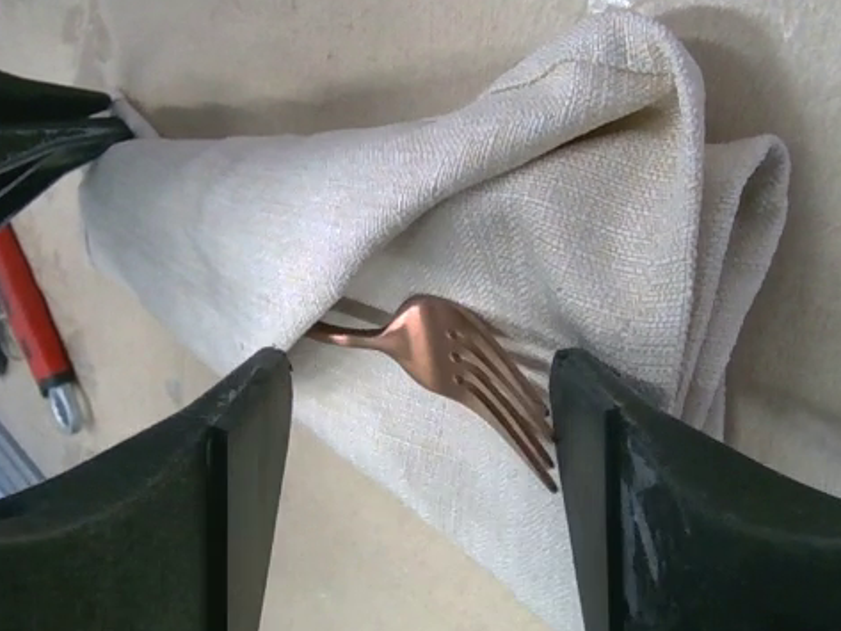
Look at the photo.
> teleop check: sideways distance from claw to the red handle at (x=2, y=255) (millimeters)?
Left 245mm.
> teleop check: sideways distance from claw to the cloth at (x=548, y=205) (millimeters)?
Right 22mm.
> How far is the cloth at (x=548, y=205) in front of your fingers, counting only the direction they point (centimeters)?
Approximately 1.2cm.
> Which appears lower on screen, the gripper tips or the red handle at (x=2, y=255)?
The gripper tips.
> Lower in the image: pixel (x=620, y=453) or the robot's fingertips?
Pixel (x=620, y=453).
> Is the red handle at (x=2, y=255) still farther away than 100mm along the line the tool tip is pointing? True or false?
True.
